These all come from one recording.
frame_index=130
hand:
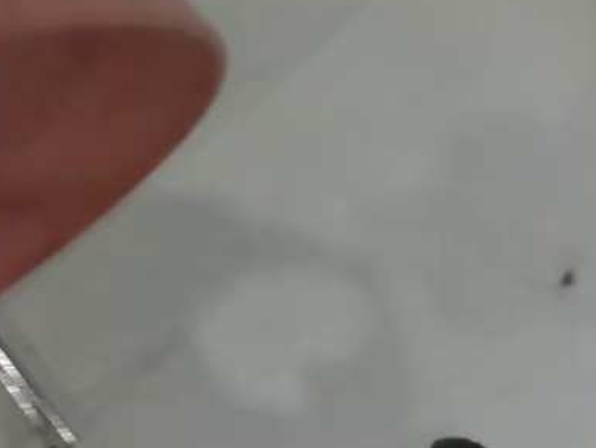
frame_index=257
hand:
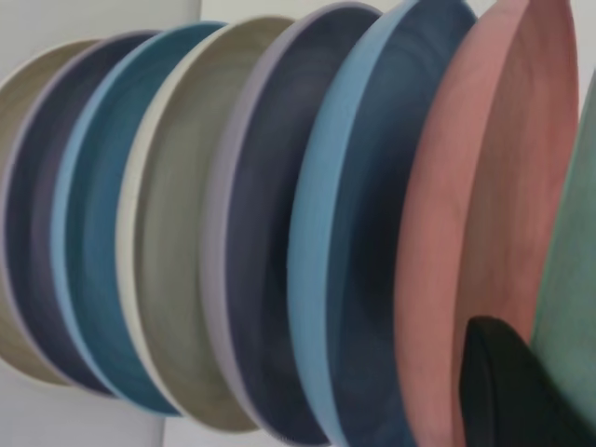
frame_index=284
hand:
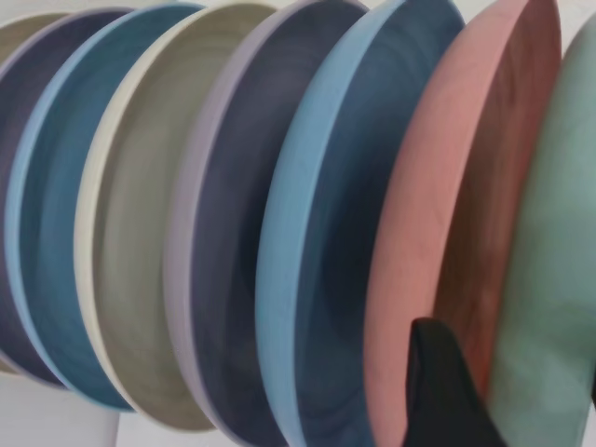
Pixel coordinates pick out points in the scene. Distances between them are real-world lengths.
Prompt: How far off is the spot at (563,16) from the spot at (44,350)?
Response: About 310 mm

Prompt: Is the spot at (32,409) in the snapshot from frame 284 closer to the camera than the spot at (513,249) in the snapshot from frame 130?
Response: No

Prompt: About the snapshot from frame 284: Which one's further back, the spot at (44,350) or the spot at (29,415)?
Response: The spot at (29,415)

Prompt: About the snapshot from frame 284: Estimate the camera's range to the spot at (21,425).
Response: About 481 mm

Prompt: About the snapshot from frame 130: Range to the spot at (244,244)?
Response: About 260 mm

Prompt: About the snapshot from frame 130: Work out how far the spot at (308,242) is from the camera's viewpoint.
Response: About 264 mm

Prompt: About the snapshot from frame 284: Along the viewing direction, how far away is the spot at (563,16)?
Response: About 318 mm

